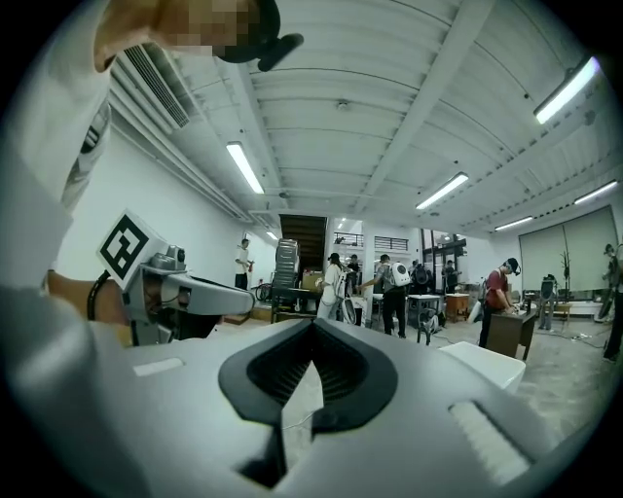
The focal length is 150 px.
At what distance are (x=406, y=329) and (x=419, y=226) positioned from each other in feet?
8.787

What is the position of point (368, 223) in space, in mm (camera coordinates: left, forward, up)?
(-1349, 3393, 552)

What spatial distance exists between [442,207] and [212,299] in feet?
13.607

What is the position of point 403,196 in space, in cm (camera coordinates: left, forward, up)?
(-188.0, 267.3, 101.7)

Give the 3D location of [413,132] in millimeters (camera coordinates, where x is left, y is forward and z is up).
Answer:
(-1032, 1103, 1164)

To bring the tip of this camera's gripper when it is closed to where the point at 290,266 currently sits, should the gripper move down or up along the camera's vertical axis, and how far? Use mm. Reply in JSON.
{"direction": "down", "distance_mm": 429}

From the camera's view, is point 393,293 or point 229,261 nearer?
point 393,293

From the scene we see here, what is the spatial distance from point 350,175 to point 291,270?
7.966 feet

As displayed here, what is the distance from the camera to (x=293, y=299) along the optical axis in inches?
127.07

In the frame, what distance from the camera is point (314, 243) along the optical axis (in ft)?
15.312

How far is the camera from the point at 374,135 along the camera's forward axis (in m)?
1.460

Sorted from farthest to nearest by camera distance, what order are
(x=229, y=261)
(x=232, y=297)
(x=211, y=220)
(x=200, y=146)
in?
(x=229, y=261) → (x=211, y=220) → (x=200, y=146) → (x=232, y=297)

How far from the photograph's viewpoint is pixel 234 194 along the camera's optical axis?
3147 mm

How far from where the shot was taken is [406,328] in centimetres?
289.3

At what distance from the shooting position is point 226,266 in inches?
143.14

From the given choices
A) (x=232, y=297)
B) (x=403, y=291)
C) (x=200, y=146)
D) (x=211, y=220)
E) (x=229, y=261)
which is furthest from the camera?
(x=229, y=261)

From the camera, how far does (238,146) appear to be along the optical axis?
1.372 meters

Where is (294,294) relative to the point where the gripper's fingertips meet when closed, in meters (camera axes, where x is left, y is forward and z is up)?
(0.328, 2.535, -0.845)

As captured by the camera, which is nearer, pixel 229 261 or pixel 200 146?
pixel 200 146

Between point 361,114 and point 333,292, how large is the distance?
2365 millimetres

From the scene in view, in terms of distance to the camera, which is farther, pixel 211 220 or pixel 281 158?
pixel 211 220

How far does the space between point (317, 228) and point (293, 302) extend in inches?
85.21

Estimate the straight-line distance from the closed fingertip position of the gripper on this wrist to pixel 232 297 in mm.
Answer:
96

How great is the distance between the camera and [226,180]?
101.77 inches

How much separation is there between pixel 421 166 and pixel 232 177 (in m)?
3.304

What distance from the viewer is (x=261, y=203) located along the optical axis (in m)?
3.601

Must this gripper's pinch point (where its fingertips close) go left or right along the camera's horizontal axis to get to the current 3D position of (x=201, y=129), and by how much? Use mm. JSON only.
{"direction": "left", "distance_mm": 1467}
